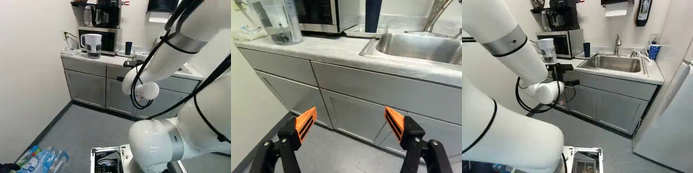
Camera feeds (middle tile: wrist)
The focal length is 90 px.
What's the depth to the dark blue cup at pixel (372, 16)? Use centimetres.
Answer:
47.2 cm, roughly.
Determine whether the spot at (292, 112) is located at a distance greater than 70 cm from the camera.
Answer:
Yes
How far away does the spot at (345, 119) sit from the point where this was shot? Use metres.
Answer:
Close to 0.638 m.
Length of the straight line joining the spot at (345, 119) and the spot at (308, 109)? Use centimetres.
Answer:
The distance is about 34.5 cm.
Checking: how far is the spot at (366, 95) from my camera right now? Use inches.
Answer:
The depth is 16.5 in.
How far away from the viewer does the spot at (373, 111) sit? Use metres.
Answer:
Maybe 0.463 m.
